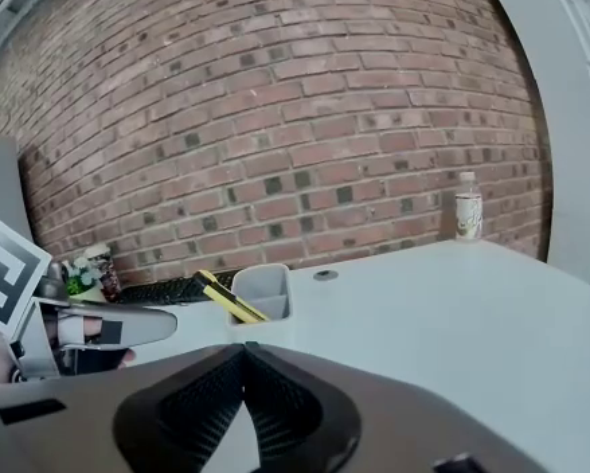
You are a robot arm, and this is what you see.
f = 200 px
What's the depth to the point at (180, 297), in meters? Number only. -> 0.411
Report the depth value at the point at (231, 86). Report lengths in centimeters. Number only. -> 44.3
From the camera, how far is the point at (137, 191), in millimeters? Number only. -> 470
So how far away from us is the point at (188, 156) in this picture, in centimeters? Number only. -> 46.9
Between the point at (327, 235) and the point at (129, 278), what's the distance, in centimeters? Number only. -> 64.7
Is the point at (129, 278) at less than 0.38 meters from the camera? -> no
